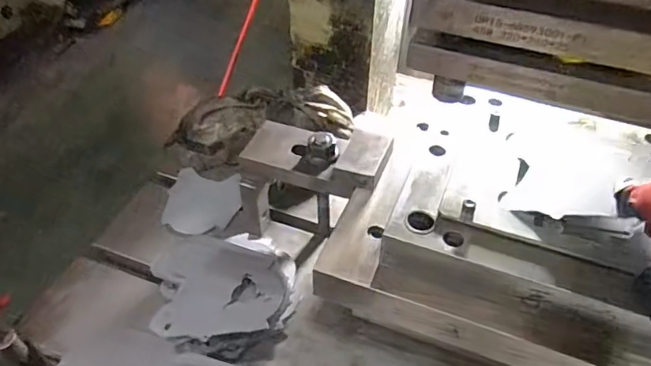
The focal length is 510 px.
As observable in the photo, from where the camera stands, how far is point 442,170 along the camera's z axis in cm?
55.7

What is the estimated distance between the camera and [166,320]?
1.893ft

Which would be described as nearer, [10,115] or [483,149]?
[483,149]

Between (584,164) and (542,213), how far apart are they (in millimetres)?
95

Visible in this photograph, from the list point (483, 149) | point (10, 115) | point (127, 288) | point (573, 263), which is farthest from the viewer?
point (10, 115)

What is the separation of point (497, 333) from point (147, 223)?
1.735ft

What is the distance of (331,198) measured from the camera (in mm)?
702

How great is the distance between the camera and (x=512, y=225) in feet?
1.627

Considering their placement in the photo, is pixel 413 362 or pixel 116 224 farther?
pixel 116 224

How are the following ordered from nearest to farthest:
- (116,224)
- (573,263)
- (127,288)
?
(573,263) → (127,288) → (116,224)

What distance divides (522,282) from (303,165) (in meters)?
0.292

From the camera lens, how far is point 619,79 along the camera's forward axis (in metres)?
0.329

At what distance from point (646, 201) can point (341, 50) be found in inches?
23.78

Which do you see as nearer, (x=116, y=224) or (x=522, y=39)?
(x=522, y=39)

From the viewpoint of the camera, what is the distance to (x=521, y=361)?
19.04 inches

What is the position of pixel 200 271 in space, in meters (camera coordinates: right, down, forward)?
(-0.148, 0.105, 0.607)

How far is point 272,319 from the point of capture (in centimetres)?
57.7

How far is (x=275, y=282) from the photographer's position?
0.607m

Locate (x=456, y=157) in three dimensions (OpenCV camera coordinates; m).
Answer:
(0.145, -0.028, 0.570)

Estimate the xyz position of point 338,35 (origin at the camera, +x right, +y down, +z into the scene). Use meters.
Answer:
(0.023, -0.256, 0.902)

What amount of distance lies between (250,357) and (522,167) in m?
0.382

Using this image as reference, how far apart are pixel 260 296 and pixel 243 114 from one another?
369 mm

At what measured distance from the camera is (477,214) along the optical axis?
19.91 inches
